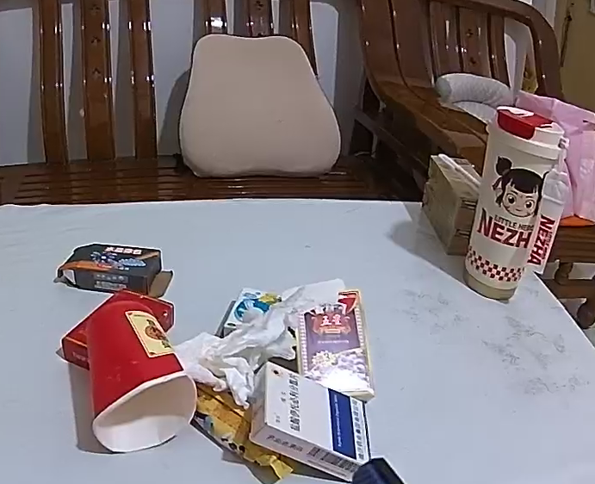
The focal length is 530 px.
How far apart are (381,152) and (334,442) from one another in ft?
4.489

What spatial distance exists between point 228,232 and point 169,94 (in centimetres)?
98.1

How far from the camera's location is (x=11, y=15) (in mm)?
1260

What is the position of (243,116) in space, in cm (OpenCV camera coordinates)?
(-12.5, -31.6, 130.9)

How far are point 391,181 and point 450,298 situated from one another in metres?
0.946

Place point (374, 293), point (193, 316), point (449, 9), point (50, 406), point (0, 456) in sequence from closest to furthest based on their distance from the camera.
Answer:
1. point (0, 456)
2. point (50, 406)
3. point (193, 316)
4. point (374, 293)
5. point (449, 9)

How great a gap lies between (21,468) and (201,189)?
1.013 metres

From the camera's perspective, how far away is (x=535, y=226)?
500 mm

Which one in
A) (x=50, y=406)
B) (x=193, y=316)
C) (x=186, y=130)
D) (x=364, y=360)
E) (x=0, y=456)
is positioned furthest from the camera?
(x=186, y=130)

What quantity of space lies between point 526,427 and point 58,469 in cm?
36.9

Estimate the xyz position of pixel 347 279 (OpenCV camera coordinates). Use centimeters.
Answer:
(5.3, 3.8, 55.1)

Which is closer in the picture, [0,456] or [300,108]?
[0,456]

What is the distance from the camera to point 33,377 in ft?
1.204

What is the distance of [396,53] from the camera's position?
145.5 centimetres

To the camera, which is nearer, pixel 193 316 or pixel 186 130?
pixel 193 316

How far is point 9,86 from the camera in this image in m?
1.317

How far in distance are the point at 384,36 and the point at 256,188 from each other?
0.610 meters

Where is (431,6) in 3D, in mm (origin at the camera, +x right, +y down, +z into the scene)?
(473, -747, 1552)

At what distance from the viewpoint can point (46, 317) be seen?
1.430ft

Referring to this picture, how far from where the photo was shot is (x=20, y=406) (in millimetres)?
340

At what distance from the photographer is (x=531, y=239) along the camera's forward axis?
0.504 meters

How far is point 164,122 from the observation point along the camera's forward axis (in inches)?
57.93

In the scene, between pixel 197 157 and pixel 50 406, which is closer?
pixel 50 406
